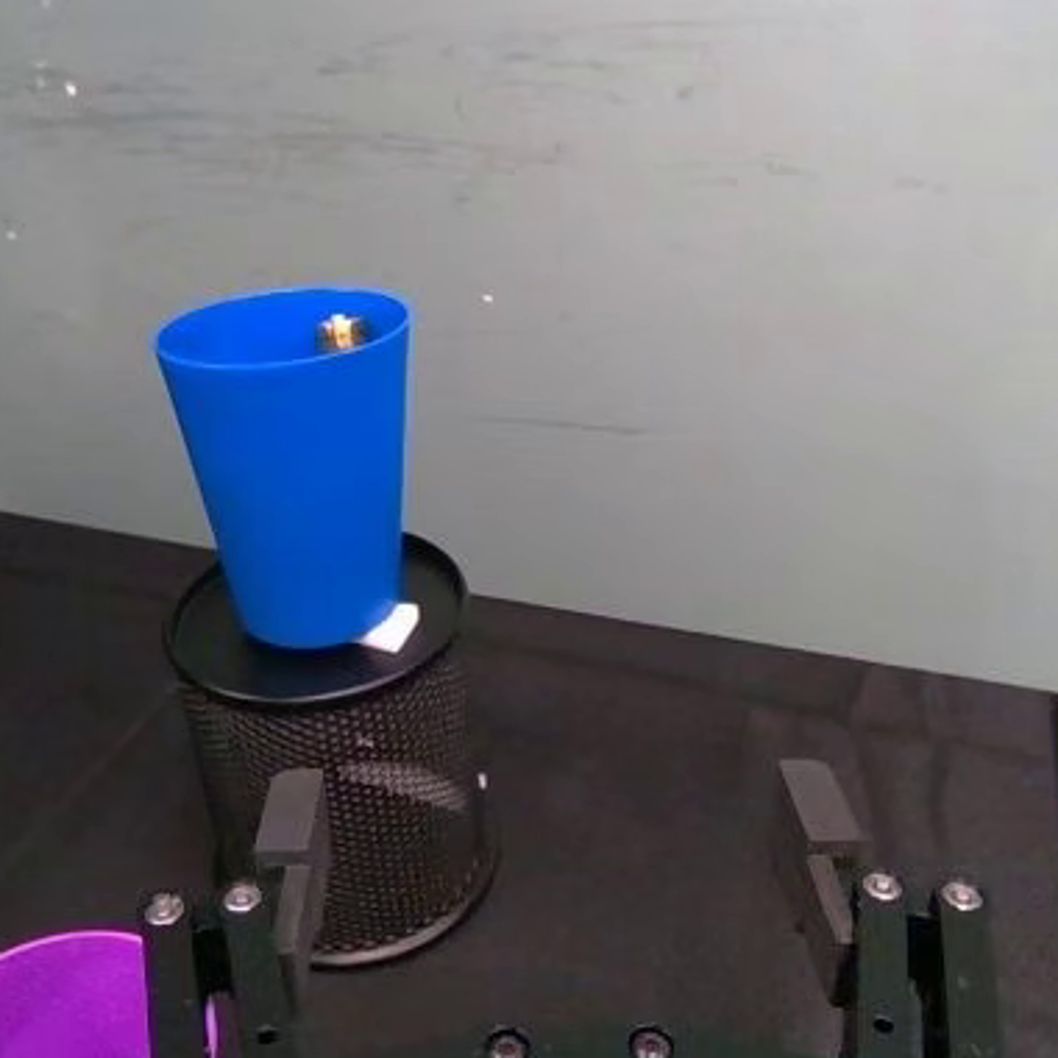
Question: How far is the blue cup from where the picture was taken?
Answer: 9.7 inches

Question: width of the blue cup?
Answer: 2.0 inches

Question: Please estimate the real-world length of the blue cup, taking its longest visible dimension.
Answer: 3.7 inches

